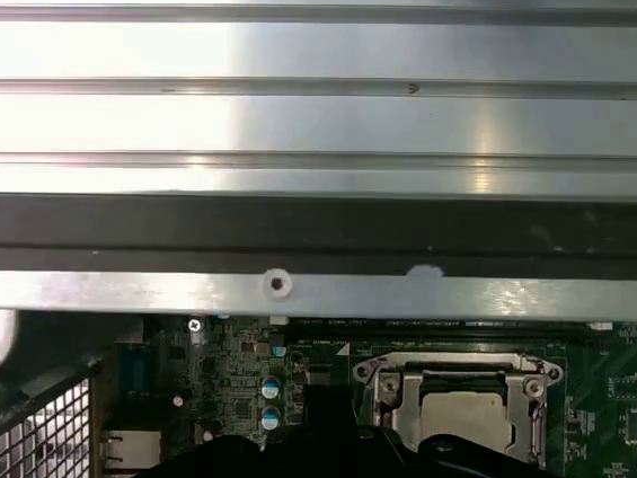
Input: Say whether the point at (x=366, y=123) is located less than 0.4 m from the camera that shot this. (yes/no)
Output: yes
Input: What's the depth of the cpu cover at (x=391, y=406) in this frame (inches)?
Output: 8.6 in
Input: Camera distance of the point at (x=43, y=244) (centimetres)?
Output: 6.8 cm
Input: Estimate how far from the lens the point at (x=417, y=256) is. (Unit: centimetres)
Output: 7.0 cm
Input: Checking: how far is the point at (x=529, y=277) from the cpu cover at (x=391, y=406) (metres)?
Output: 0.164 m
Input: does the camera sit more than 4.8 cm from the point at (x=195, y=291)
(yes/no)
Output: yes
